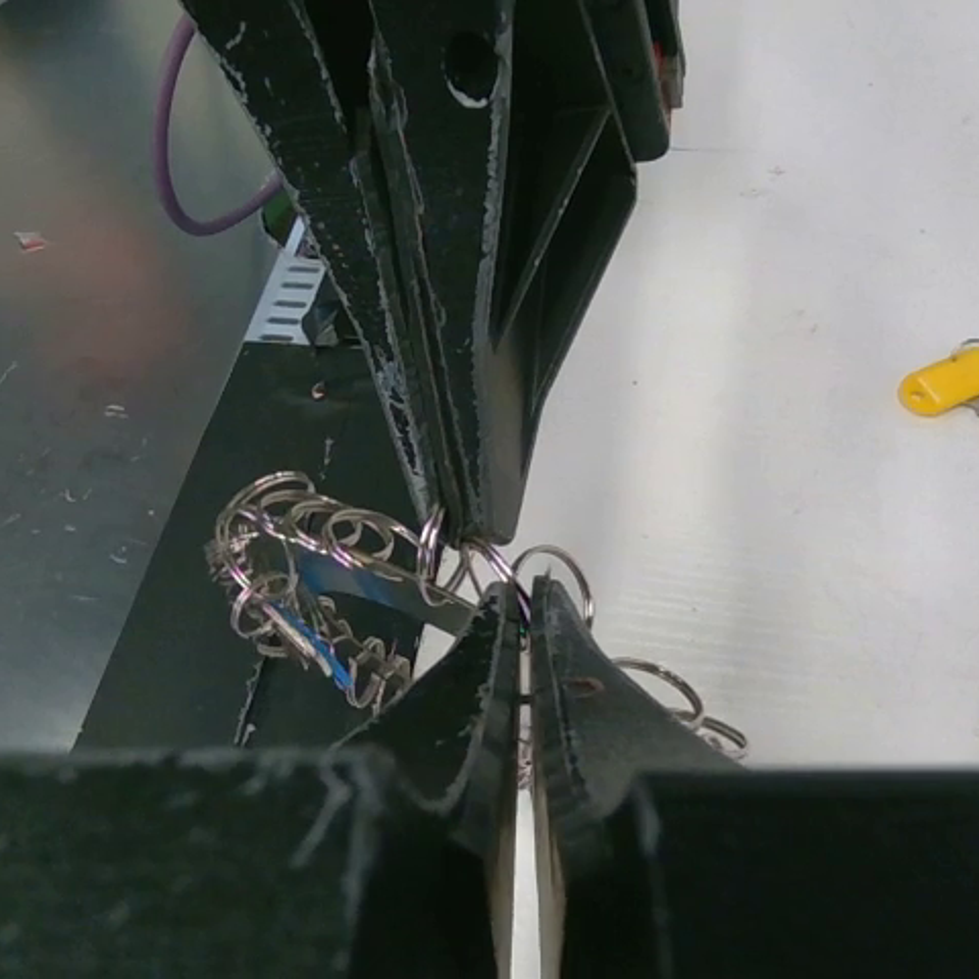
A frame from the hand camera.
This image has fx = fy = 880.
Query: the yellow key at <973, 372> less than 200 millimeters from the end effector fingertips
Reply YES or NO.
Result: NO
